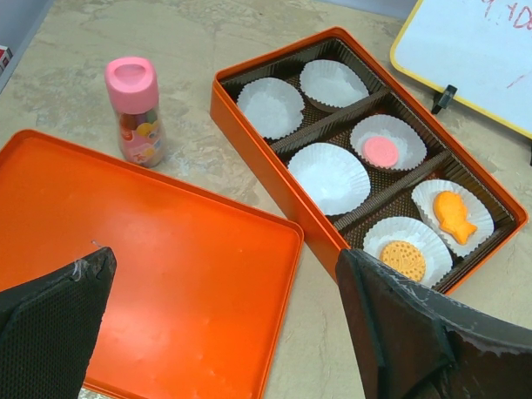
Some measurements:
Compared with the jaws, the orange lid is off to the left.
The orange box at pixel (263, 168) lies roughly 26 centimeters from the fingertips.
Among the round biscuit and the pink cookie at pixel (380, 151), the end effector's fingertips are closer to the round biscuit.
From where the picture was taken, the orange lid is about 36 centimeters away.
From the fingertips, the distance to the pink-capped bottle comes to 22 centimeters.
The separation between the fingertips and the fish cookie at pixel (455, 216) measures 36 centimeters.
